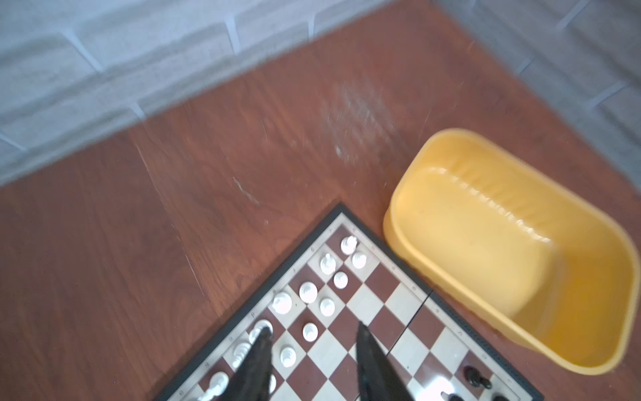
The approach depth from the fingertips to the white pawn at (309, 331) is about 0.103 meters.
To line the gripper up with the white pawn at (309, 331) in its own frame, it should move 0.003 meters to the left and 0.135 meters down.
